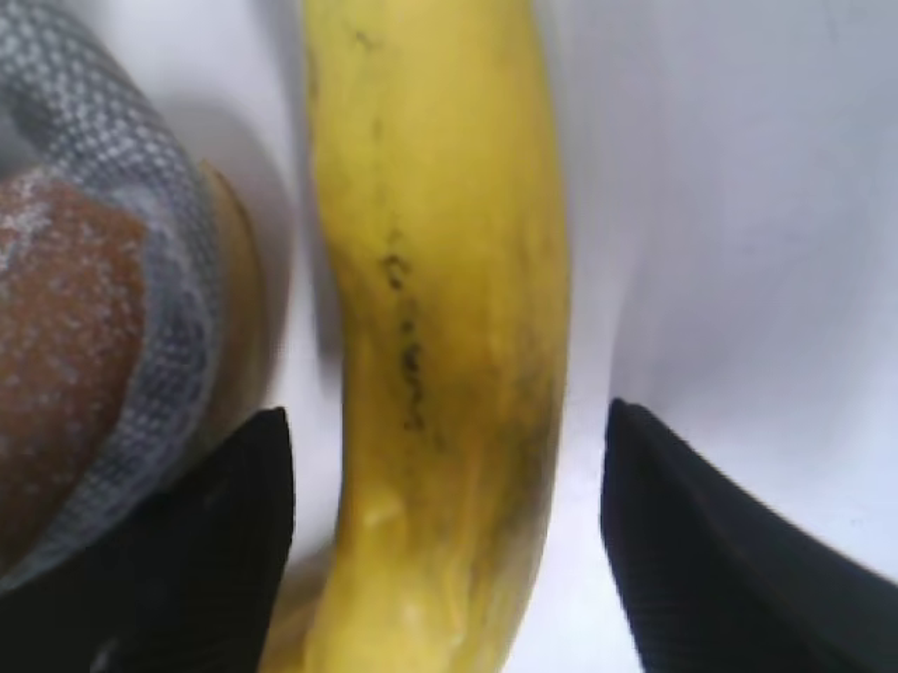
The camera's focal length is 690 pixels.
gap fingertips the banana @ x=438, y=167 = 5.4 centimeters
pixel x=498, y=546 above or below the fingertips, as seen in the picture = below
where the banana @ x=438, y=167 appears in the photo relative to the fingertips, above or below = above
